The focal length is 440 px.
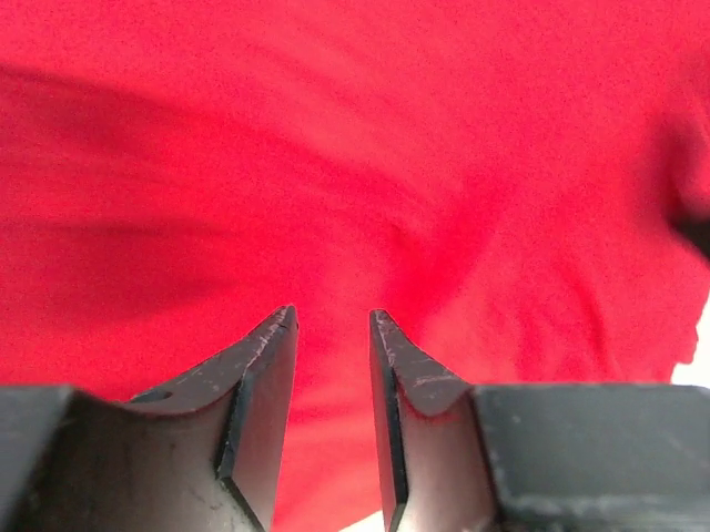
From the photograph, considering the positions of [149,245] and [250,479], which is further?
[149,245]

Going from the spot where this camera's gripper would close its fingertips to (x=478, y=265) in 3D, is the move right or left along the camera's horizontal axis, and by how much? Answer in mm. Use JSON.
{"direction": "right", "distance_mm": 76}

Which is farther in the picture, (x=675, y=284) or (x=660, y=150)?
(x=675, y=284)

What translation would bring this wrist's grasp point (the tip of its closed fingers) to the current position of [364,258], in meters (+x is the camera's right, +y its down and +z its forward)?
(0.014, -0.022, 0.058)

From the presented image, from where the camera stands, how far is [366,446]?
242 mm

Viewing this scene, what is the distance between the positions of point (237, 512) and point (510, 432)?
6.4cm

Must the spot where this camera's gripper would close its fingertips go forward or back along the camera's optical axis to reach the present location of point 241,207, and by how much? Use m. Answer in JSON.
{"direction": "forward", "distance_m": 0.030}

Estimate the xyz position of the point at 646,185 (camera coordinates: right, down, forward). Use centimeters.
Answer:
(18.1, -5.1, 26.0)

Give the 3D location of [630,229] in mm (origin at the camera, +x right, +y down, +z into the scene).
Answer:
(175, -25, 266)

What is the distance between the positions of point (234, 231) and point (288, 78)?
0.214ft

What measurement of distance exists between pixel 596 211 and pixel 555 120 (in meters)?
0.064

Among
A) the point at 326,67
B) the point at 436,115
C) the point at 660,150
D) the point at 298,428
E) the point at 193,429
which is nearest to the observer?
the point at 193,429

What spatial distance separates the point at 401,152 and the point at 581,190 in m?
0.117

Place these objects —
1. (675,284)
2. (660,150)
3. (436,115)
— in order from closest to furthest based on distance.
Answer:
(436,115) → (660,150) → (675,284)

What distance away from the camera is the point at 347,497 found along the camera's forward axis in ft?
0.814

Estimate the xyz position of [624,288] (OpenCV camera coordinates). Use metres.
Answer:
(0.179, 0.012, 0.279)

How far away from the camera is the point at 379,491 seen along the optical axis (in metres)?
0.078

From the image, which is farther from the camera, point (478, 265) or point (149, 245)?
point (478, 265)

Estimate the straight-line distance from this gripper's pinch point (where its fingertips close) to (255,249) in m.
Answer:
0.057

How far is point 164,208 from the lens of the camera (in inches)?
6.70

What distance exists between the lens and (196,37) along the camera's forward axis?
0.516 ft

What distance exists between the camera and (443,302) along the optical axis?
0.755 ft

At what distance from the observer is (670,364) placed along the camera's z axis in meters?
0.318

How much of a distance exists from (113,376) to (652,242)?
1.036 feet

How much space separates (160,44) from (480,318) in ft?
0.651

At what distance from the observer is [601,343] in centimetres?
28.5

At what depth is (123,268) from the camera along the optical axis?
6.76 inches
